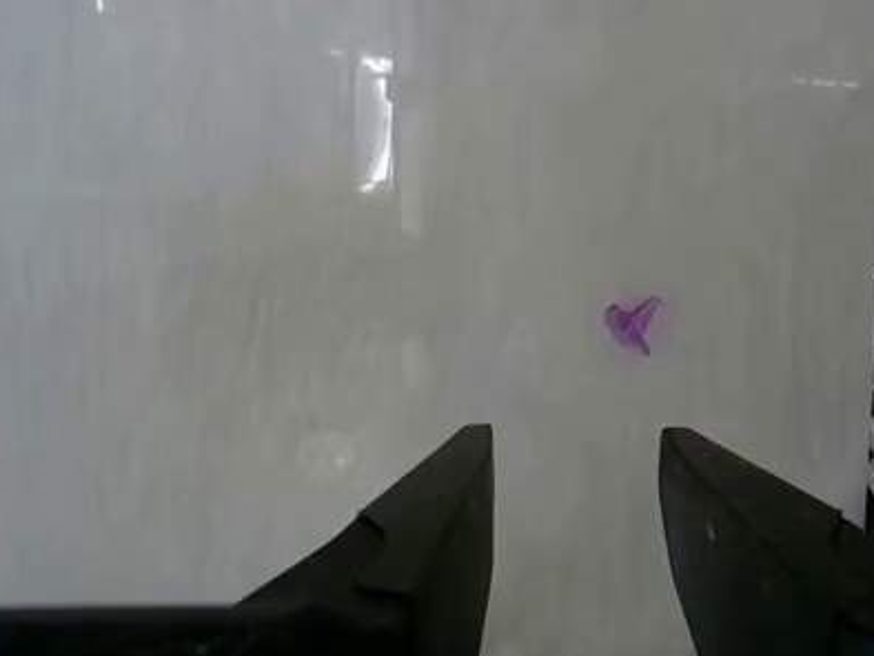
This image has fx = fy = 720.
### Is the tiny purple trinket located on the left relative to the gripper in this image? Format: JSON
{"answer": false}

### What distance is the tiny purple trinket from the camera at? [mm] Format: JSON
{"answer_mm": 272}

